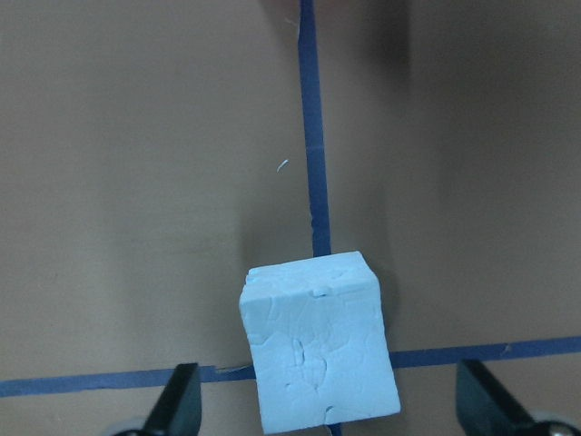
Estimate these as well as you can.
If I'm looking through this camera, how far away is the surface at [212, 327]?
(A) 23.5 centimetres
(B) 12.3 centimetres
A

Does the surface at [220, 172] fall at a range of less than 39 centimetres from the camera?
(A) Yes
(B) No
A

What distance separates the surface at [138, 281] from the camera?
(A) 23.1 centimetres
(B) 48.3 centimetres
A

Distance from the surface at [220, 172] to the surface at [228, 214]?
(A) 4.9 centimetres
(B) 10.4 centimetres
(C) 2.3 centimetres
C

